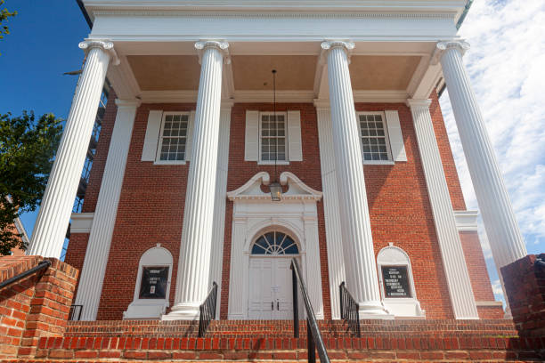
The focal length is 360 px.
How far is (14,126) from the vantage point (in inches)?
543

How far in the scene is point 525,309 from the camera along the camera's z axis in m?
4.60

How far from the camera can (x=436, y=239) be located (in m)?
11.4

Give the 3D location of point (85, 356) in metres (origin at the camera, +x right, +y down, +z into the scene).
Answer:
(-2.04, 1.91, 3.90)

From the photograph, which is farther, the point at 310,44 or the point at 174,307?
the point at 310,44

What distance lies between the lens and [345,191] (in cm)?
831

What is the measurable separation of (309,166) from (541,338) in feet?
28.7

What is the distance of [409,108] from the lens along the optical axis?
13.5 m

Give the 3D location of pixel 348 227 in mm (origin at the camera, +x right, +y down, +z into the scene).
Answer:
(1688, 1017, 7934)

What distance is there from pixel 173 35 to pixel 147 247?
6.49 meters

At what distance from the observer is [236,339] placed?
404cm

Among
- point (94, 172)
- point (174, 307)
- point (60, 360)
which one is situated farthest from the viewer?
point (94, 172)

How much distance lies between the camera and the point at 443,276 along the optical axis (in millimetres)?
10812

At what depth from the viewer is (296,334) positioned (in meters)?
5.21

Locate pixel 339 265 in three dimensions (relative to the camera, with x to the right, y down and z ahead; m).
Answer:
(2.04, 2.55, 10.84)

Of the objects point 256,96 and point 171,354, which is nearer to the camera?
point 171,354

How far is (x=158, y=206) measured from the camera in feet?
38.8

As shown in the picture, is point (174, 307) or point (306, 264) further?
point (306, 264)

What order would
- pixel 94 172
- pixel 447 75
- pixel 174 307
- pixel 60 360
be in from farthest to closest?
pixel 94 172 > pixel 447 75 > pixel 174 307 > pixel 60 360

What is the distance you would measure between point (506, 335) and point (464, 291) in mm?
4556

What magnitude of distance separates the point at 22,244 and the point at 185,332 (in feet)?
29.9

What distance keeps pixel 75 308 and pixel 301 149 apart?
8.50 m

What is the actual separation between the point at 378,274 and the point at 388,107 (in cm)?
639
